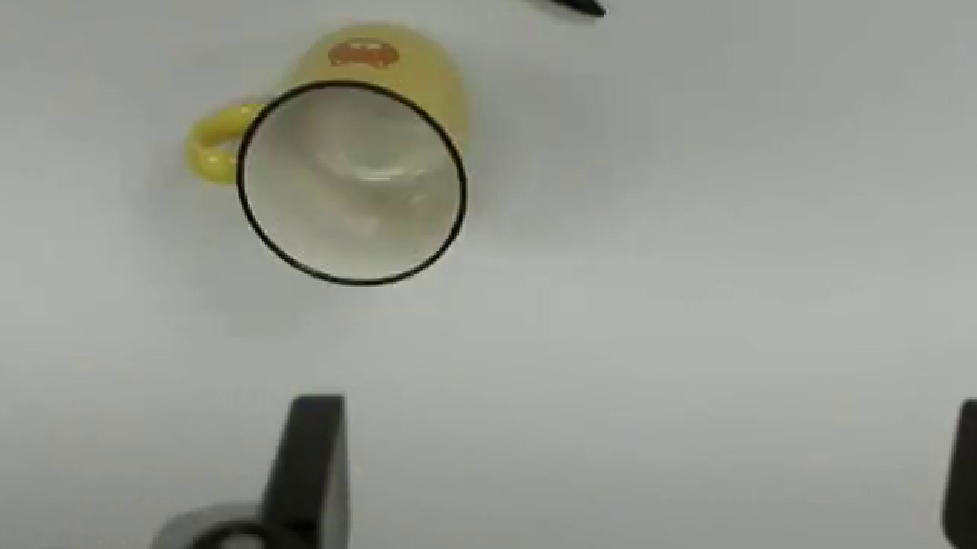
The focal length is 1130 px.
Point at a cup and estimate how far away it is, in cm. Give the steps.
Location: (339, 152)
Edges: (256, 233), (464, 91)
Apparent size = sqrt((464 - 256)^2 + (233 - 91)^2) = 252 px
Real size: about 11.2 cm
Depth = focal length * real size / apparent size = 1130 * 11.2 / 252 = 50.2 cm
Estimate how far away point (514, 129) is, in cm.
53.9
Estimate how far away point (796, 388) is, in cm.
61.5
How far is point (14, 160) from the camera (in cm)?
57.3
